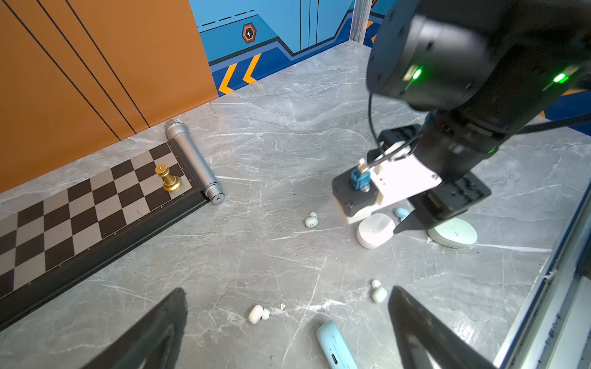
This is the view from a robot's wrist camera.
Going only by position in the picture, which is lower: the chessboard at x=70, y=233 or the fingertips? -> the fingertips
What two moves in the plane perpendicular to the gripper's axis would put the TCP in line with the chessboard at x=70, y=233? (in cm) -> 33.1 centimetres left and 12.4 centimetres down
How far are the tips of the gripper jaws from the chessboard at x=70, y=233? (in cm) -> about 40.3 centimetres
